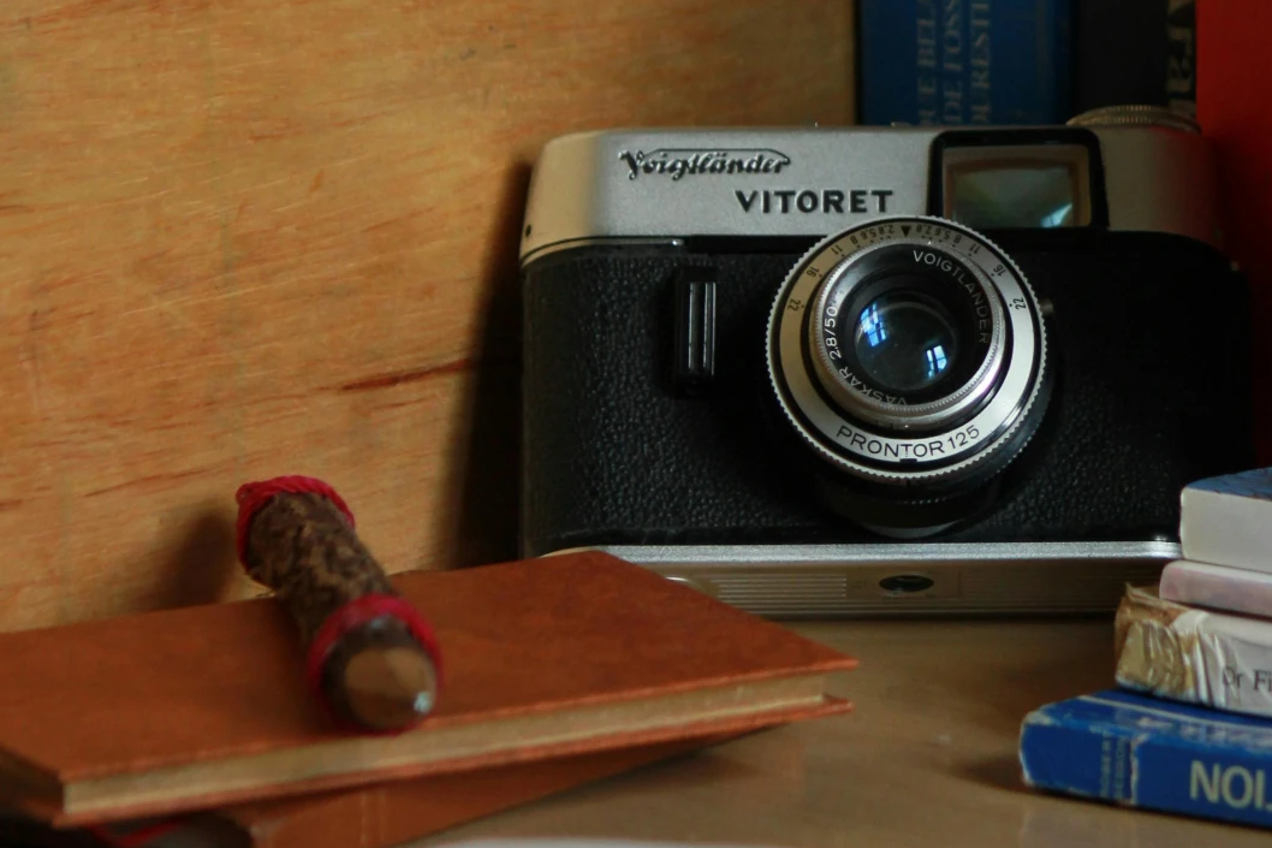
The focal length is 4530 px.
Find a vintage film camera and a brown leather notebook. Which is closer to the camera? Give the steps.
Vintage film camera: pixel (879, 360), depth ≈ 80.9 cm
Brown leather notebook: pixel (393, 808), depth ≈ 68.4 cm
Depths: 68.4 < 80.9
Closer: brown leather notebook
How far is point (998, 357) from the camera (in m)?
0.806
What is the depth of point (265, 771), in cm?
66.9
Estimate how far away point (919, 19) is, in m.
0.925
